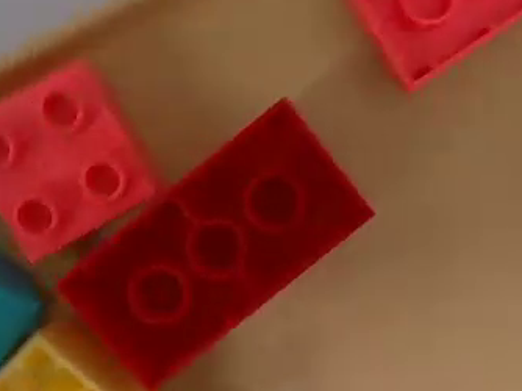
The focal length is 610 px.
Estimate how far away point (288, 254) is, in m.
0.140
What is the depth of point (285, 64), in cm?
15.2
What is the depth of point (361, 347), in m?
0.167
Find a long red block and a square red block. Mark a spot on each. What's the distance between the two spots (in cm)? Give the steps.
Long red block: at (268, 204), depth: about 13.9 cm
Square red block: at (52, 154), depth: about 13.2 cm
Gap in the image plane: about 4.8 cm
Depth gap = 13.9 - 13.2 = 0.7 cm
Straight-line distance = sqrt(gap in the image plane^2 + depth gap^2) = sqrt(4.8^2 + 0.7^2) = 4.9 cm
